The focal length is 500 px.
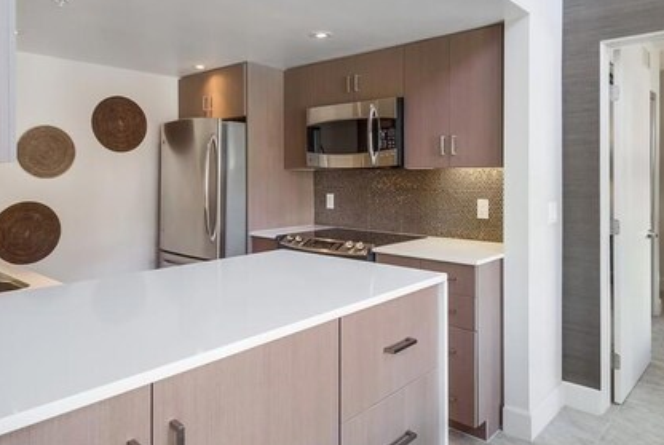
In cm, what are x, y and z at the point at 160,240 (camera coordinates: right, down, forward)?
(-141, 14, 406)

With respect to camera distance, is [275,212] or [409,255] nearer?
[409,255]

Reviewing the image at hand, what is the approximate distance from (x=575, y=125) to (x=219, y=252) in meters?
2.39

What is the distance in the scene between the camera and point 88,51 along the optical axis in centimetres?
322

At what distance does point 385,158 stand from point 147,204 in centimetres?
209

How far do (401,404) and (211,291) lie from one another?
26.0 inches

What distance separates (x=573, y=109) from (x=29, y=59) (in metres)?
3.52

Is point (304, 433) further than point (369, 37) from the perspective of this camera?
No

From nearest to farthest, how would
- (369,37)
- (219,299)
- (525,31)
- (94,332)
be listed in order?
(94,332), (219,299), (525,31), (369,37)

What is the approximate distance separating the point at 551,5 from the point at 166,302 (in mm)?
2542

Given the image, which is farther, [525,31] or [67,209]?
[67,209]

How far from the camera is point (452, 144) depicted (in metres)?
2.89

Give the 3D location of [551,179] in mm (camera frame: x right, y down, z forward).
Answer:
(1201, -243, 2745)

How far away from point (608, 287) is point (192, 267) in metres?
2.30

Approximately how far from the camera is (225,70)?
3681mm

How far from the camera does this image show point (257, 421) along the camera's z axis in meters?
1.12

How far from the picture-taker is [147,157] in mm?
4013

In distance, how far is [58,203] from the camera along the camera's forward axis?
353 centimetres

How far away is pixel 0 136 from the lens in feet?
3.88

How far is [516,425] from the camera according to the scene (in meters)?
2.67

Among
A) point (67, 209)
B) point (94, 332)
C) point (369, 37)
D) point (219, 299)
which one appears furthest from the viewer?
point (67, 209)

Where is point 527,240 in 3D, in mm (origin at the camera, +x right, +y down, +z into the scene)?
(987, 82, 2558)

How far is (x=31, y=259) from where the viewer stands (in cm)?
345
